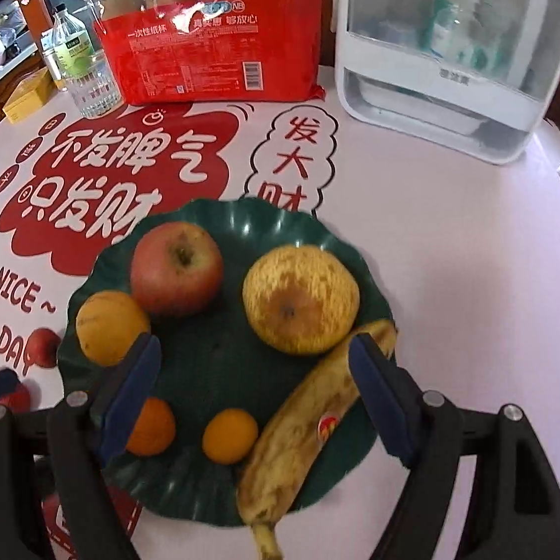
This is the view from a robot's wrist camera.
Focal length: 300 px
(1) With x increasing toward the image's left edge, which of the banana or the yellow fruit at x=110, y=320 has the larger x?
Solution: The yellow fruit
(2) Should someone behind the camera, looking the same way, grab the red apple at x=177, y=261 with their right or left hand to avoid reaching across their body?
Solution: Left
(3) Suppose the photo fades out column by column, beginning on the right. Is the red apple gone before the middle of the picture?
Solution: No
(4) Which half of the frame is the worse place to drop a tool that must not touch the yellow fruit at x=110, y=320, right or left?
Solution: Left
